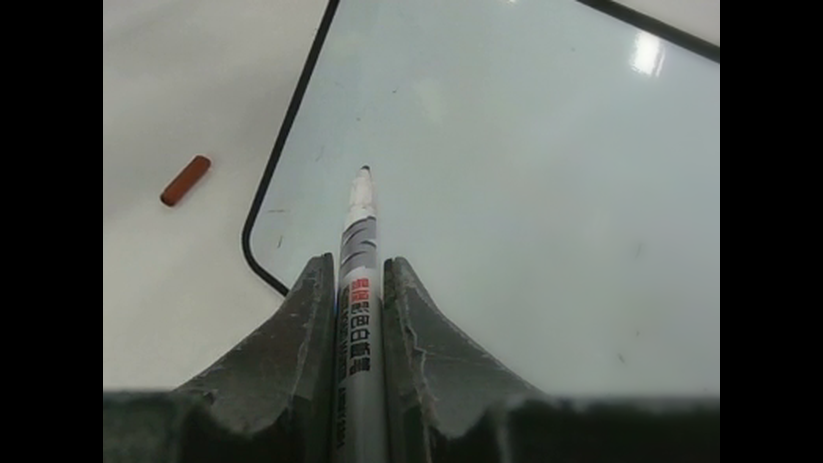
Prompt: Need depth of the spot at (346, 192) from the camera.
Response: Roughly 0.353m.

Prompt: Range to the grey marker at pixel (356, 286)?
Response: Roughly 0.141m.

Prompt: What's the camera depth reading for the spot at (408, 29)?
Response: Roughly 0.321m.

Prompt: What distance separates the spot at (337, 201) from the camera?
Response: Roughly 0.356m.

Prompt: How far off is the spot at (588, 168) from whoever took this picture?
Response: Roughly 0.292m.

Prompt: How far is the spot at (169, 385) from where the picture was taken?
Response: Roughly 0.367m.

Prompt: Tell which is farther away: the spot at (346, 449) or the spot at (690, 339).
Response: The spot at (690, 339).

